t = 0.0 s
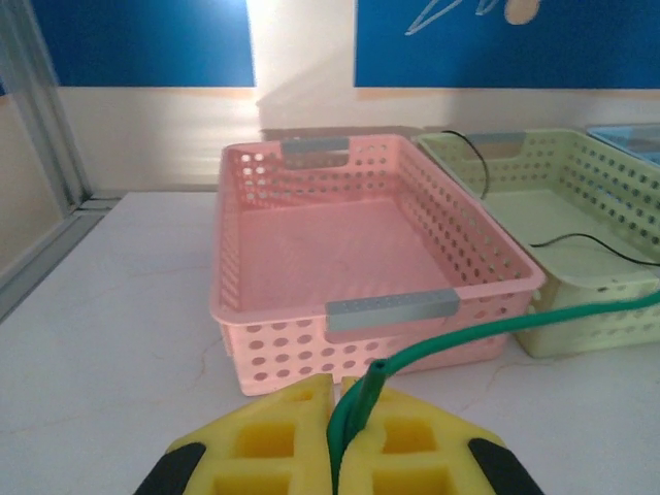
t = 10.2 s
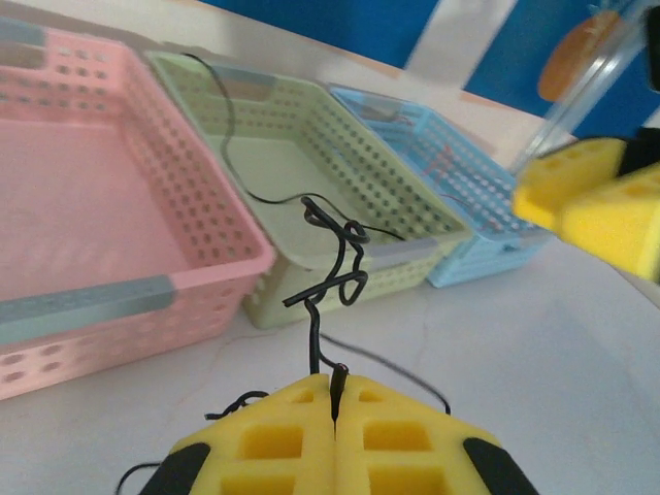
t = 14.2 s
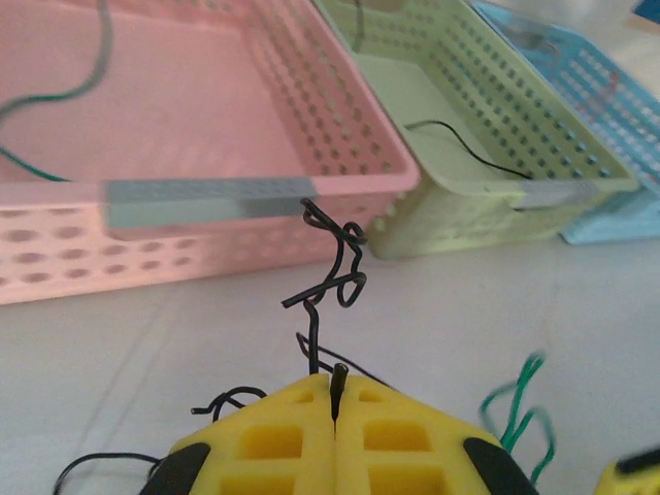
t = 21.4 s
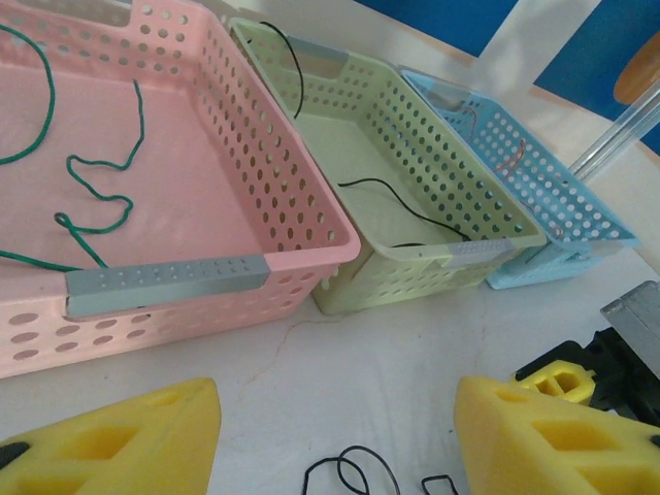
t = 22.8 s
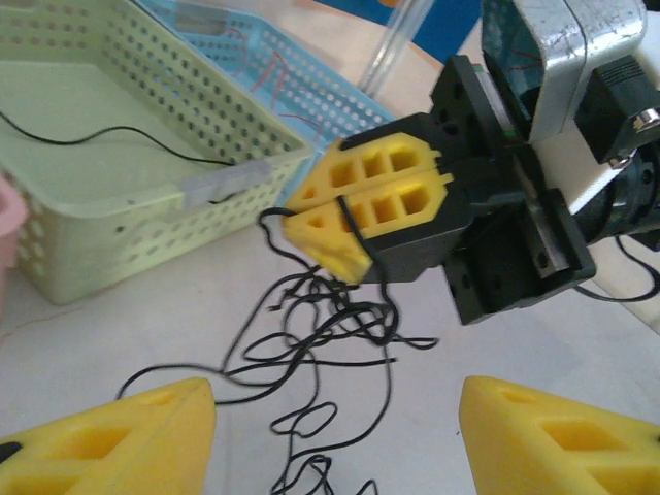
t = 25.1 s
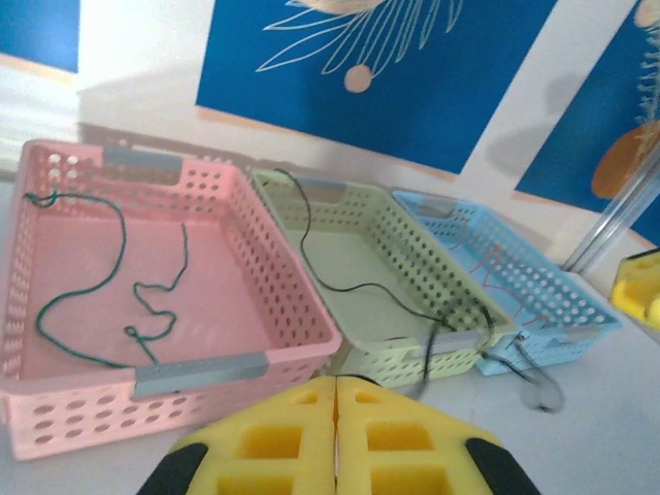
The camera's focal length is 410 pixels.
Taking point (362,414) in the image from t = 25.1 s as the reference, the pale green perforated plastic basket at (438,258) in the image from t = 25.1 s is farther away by 43 cm.
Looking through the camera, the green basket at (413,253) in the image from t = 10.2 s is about 31 cm away.
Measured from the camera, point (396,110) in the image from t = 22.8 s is 83 cm away.
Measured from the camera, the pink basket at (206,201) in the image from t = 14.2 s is 15 cm away.
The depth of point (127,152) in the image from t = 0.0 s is 55 cm.
